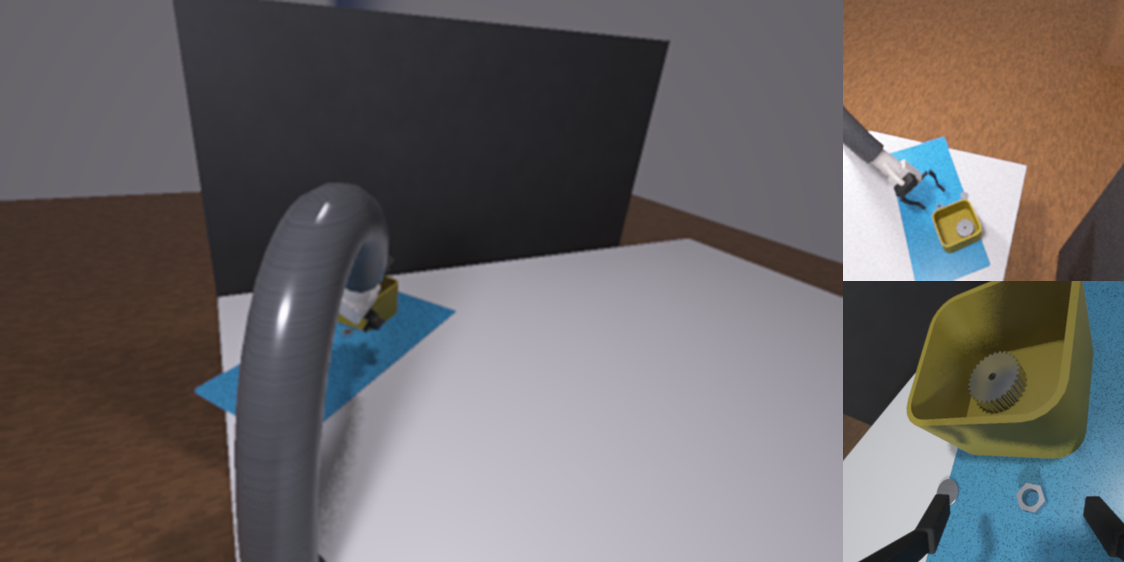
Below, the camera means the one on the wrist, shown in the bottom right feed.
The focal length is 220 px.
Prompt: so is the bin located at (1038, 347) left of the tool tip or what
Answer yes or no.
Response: no

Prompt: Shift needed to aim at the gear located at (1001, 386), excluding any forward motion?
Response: 0.8 centimeters left and 6.2 centimeters up

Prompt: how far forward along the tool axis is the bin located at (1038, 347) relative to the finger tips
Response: 11.7 centimeters

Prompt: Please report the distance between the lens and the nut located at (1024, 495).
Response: 16.7 centimeters

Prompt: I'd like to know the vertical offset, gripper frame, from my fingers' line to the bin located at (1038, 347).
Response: 9.6 centimeters up

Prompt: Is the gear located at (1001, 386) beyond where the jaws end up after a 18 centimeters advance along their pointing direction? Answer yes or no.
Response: no

